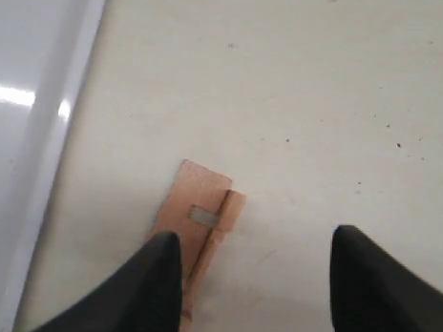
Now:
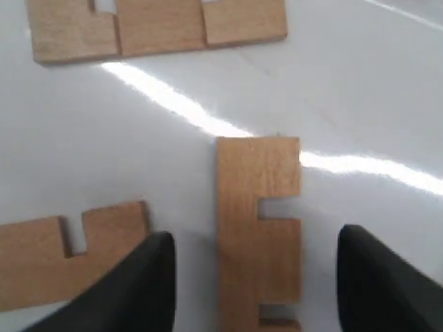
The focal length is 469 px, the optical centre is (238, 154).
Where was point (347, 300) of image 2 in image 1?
on the gripper
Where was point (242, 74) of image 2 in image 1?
out of view
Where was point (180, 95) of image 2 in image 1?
out of view
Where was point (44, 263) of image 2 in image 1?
out of view
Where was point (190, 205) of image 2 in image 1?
out of view
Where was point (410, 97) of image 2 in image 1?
out of view
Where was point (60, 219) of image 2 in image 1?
out of view
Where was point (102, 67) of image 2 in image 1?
out of view
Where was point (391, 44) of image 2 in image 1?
out of view
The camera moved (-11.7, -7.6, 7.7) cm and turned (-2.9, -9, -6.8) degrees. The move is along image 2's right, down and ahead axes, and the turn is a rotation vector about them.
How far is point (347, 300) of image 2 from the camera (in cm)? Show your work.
Same point in image 1: it moves with the camera, so can't triangulate
Estimated depth ≈ 11.1 cm
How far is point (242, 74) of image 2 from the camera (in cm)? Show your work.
Same point in image 1: out of view, so can't triangulate
Estimated depth ≈ 14.6 cm
